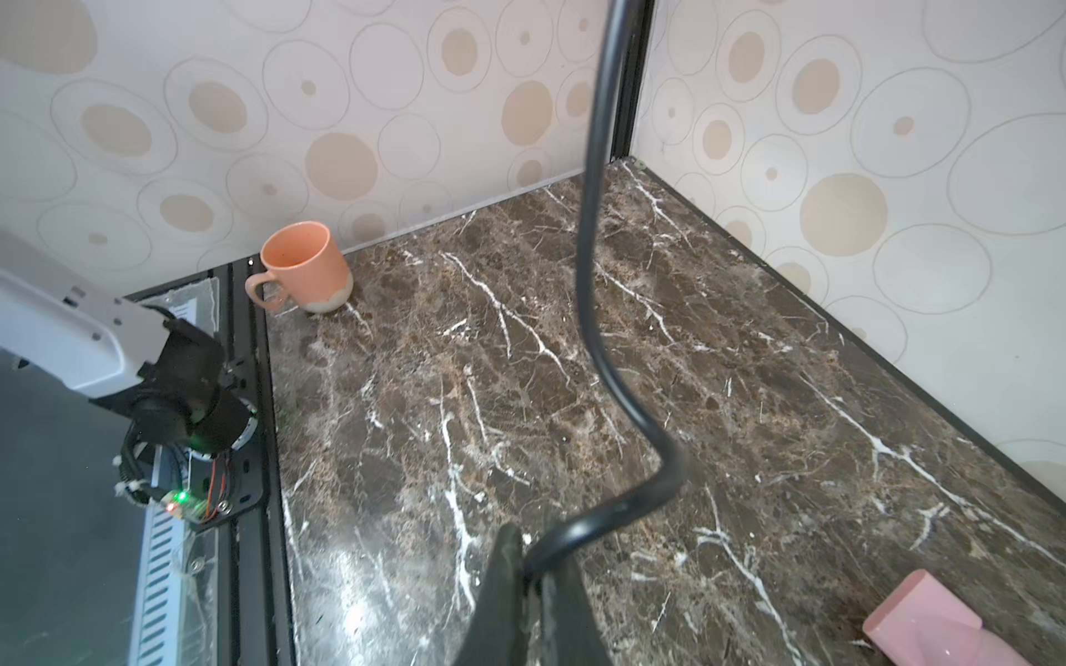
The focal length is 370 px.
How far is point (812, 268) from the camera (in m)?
0.559
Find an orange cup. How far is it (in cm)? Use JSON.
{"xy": [305, 265], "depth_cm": 47.7}
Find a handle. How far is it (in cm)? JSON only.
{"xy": [261, 278], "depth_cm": 47.7}
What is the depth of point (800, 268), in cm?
57.3
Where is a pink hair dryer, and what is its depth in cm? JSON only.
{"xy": [923, 627], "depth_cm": 29.1}
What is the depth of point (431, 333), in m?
0.524
